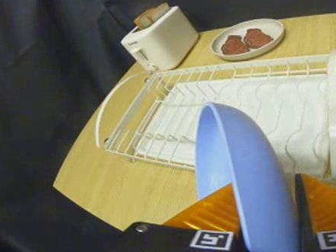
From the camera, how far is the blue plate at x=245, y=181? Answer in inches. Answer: 3.9 in
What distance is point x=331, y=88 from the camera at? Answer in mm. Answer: 215 mm
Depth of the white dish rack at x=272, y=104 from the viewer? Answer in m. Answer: 0.387 m
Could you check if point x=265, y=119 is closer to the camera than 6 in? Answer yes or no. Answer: No
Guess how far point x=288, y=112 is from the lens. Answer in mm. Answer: 356 mm
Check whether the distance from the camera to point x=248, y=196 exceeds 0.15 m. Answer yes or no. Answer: No
